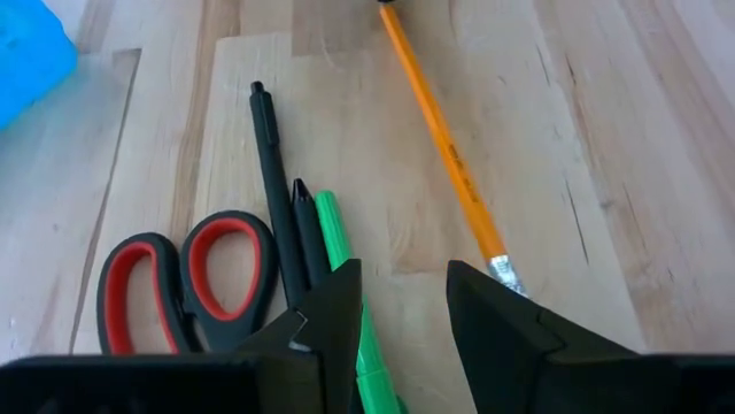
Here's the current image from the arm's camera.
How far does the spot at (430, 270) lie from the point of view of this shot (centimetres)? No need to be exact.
Its depth is about 15cm.
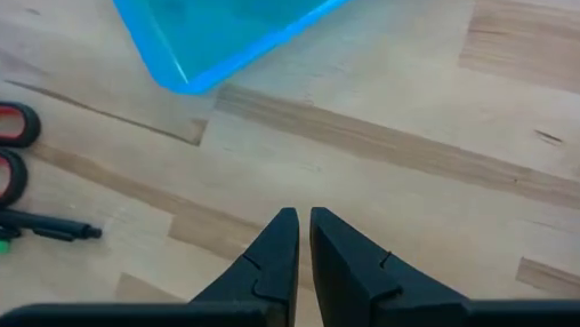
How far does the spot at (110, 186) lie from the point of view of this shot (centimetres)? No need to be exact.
Its depth is about 23cm.
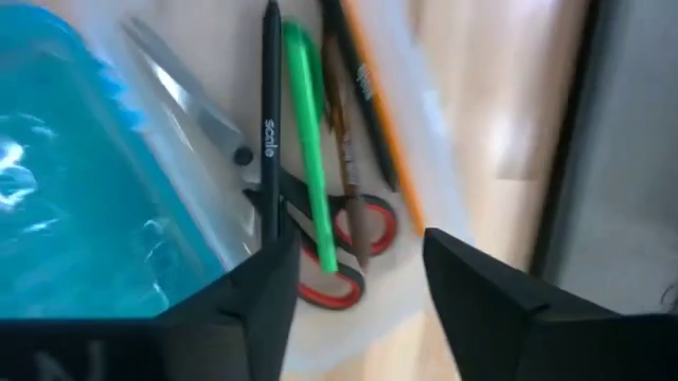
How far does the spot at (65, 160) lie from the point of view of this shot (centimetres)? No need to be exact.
Its depth is about 16cm.
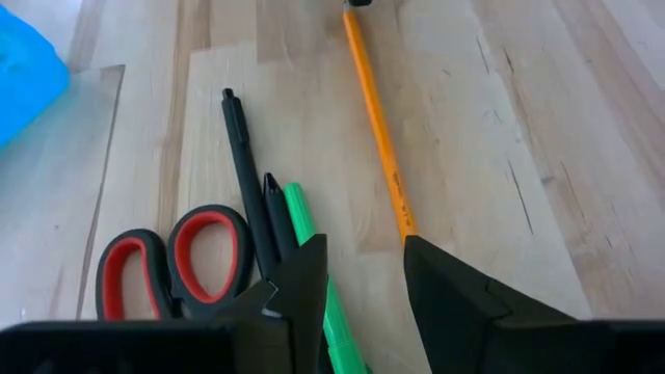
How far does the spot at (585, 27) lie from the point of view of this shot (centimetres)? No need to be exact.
Its depth is about 19cm.
